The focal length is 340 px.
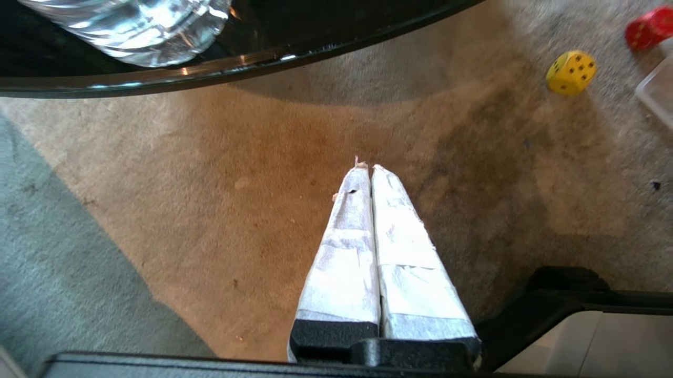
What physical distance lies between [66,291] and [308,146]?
0.50m

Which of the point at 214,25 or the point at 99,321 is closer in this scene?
the point at 214,25

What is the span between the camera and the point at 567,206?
575mm

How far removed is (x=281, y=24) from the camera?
5.66 inches

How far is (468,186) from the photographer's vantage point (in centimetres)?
57.9

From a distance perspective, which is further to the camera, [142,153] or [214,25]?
[142,153]

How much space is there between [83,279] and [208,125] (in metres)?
0.35

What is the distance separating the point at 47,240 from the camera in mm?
595

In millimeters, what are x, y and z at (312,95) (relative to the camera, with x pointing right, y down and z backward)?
(-43, -172, -585)

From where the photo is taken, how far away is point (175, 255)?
59.0 cm

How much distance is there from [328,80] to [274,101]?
10.1cm

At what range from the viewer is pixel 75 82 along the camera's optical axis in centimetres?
14.6

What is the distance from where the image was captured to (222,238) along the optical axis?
0.59m

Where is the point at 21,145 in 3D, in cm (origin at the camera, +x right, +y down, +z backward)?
(-55.8, -8.9, -59.7)

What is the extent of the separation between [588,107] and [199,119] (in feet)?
2.19

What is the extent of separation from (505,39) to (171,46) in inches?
23.86

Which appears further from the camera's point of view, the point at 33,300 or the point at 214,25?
the point at 33,300

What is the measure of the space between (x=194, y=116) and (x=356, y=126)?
0.925ft

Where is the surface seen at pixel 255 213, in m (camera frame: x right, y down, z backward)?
(-0.141, 0.033, -0.586)

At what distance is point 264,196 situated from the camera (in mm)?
586

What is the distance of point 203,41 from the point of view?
0.14 m
